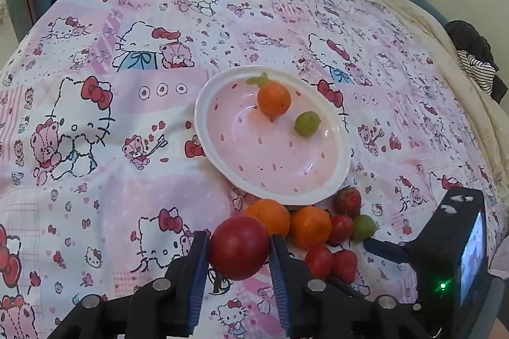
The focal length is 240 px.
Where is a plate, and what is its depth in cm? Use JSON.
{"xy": [260, 153], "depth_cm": 27.9}
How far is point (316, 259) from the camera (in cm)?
20.2
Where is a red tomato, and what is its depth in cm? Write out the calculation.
Pixel: (239, 242)
Opposite edges: (220, 272), (257, 220)
Apparent span = √((257 - 220)² + (272 - 220)²) = 64 px
Real span ≈ 3.1 cm
Distance from the camera = focal length × real span / apparent span = 240 × 3.1 / 64 = 11.6 cm
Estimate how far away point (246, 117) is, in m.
0.295
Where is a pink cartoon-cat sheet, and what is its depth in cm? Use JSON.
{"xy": [86, 179], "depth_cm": 18.9}
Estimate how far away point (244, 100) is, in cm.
30.3
